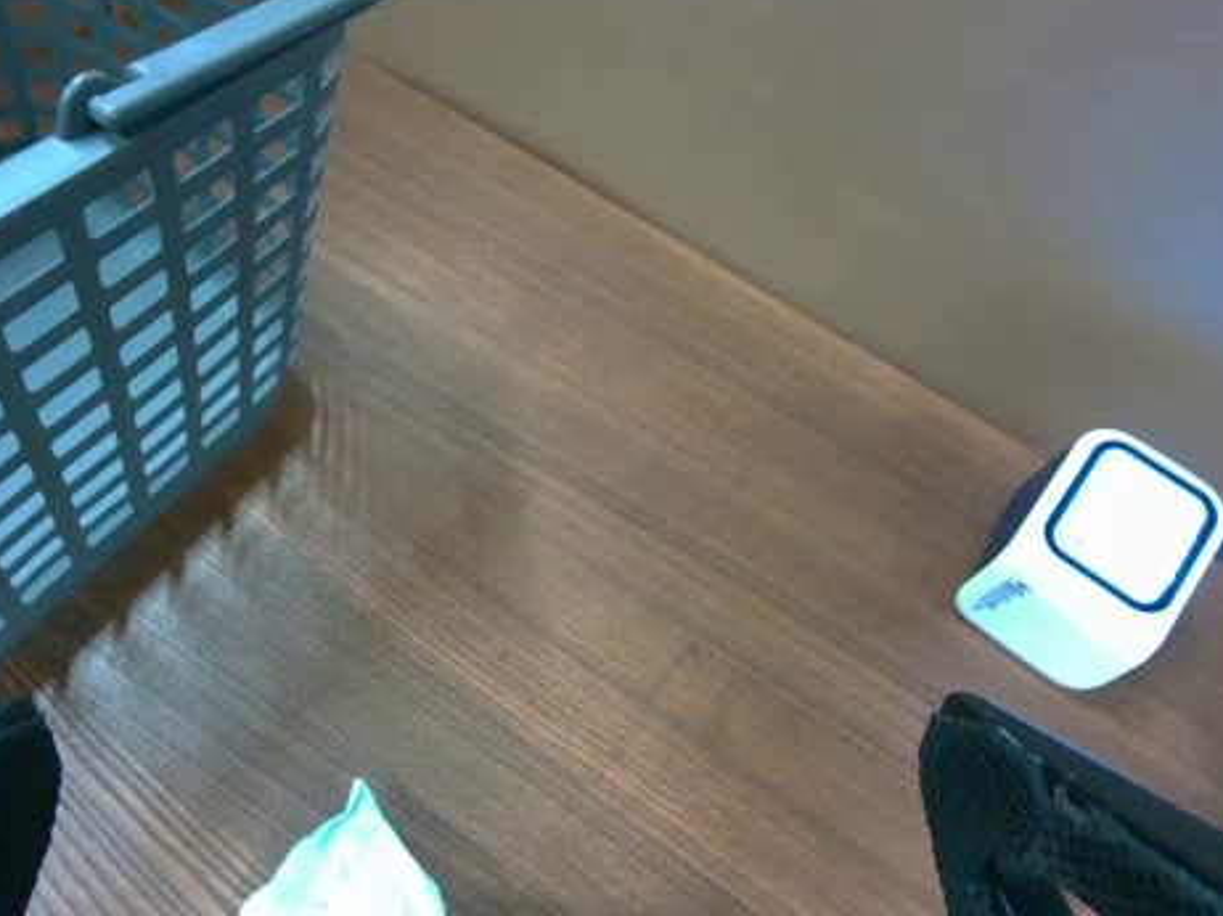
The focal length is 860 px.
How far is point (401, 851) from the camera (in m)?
0.353
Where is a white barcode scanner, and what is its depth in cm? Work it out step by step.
Position in the image: (1113, 528)
Edges: (1031, 665), (1159, 454)
Apparent span = sqrt((1159 - 1031)^2 + (665 - 454)^2) = 247 px
Physical span: about 14.0 cm
Distance from the camera = focal length * physical span / apparent span = 860 * 14.0 / 247 = 48.7 cm
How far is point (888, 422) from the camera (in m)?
0.593
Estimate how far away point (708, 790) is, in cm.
43.2
